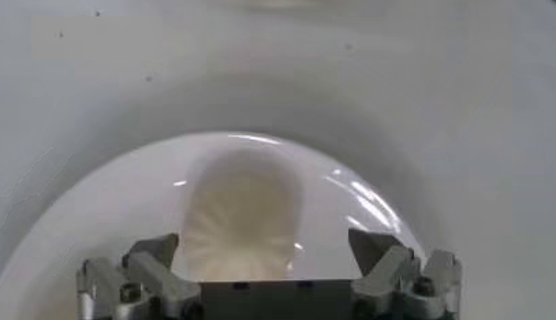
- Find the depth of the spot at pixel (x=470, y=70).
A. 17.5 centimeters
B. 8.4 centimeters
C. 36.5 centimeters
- C.
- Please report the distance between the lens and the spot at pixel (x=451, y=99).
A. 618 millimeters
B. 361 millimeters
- B.
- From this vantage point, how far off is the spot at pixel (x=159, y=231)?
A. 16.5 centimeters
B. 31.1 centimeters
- B.
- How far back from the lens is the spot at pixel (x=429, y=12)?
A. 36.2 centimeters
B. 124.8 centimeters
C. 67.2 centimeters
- A.
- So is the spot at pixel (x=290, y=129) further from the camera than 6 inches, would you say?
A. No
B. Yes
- B.
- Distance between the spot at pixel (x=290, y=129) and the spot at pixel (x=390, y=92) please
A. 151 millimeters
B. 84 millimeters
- B.
